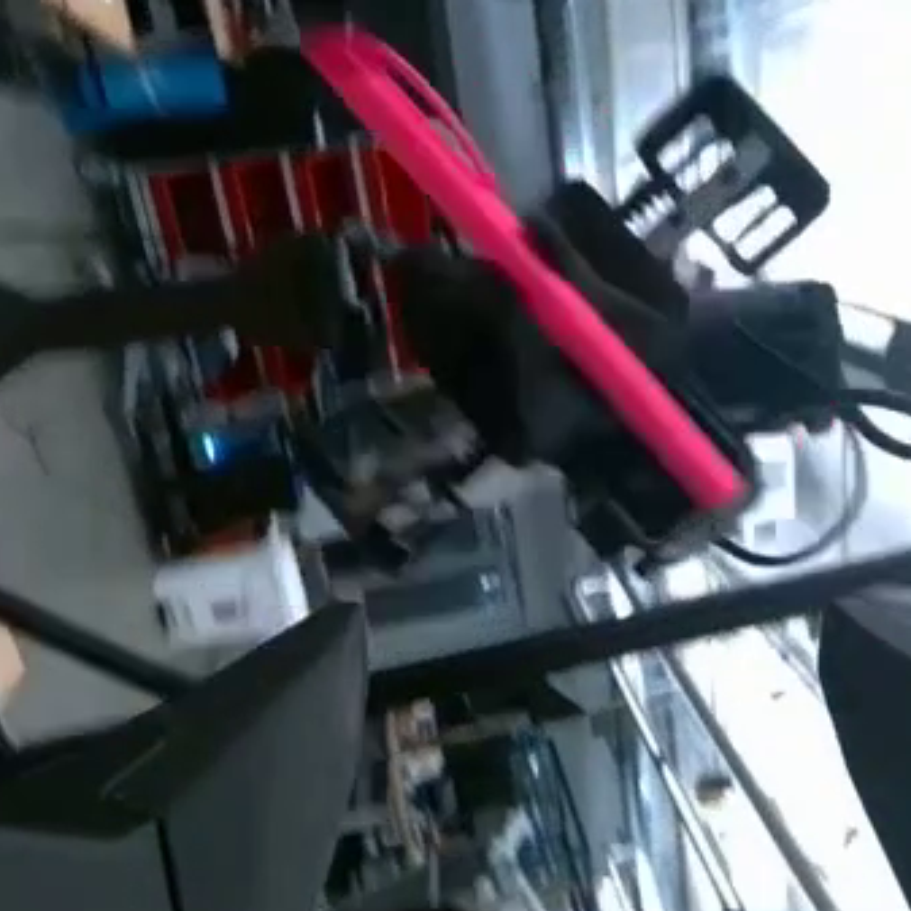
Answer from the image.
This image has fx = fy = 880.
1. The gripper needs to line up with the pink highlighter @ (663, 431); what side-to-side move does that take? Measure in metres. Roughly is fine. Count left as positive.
-0.02
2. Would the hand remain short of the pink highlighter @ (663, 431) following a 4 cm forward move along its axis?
Yes
